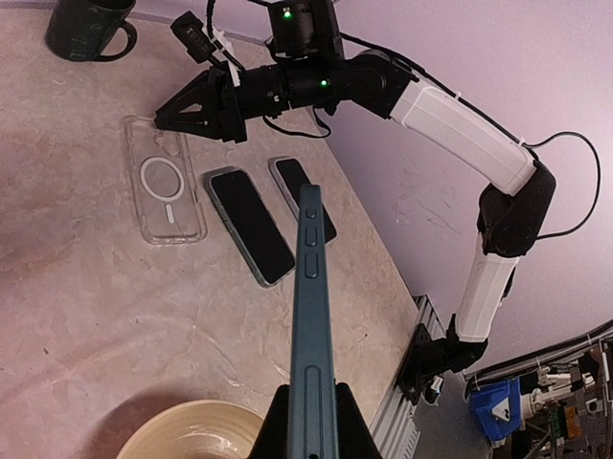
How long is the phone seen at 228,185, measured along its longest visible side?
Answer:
My estimate is 6.1 in.
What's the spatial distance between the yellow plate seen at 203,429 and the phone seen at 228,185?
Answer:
It's about 10.8 in.
